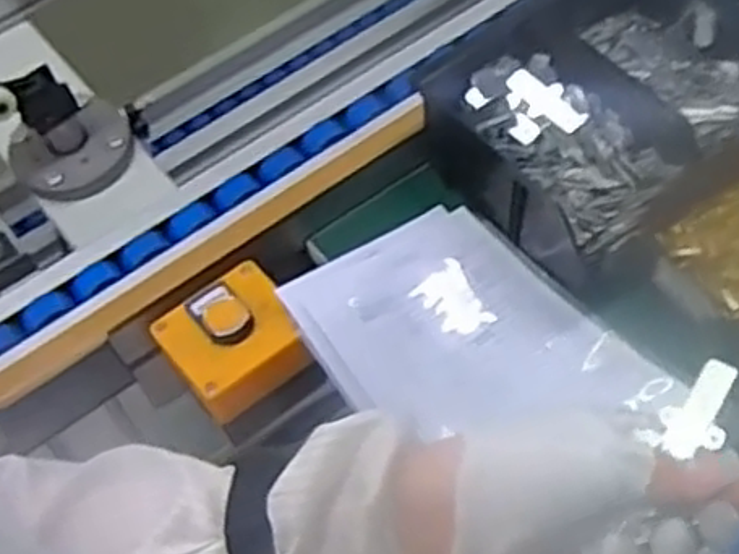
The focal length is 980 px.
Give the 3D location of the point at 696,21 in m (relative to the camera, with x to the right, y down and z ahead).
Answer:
(0.234, -0.180, 0.714)

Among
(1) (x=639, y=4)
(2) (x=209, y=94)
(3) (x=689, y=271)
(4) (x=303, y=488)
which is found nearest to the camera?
(4) (x=303, y=488)

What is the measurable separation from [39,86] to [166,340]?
292 mm

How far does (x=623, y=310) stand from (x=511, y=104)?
0.159 m

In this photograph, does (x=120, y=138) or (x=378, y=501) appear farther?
(x=120, y=138)

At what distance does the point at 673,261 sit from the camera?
1.966 feet

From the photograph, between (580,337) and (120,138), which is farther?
(120,138)

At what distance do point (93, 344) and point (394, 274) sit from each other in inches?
7.59

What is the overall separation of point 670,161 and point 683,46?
11.6cm

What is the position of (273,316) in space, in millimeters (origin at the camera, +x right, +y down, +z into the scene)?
(-58, 25, 597)

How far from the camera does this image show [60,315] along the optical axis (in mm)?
649

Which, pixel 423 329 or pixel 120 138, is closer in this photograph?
pixel 423 329

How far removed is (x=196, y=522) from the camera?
15.61 inches

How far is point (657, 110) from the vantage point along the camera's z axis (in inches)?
25.52

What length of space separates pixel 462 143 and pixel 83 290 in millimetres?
271

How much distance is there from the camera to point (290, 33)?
1.281 m

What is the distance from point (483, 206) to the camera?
67.7 centimetres

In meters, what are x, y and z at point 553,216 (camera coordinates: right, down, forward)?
(0.117, -0.037, 0.625)

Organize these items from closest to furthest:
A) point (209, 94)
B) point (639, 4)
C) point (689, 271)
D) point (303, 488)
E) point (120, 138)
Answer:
1. point (303, 488)
2. point (689, 271)
3. point (639, 4)
4. point (120, 138)
5. point (209, 94)

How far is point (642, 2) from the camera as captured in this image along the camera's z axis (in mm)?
720

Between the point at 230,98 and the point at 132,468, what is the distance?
86.8 cm

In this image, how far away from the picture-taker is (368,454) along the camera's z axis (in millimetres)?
380

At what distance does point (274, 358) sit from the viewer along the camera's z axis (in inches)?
22.96
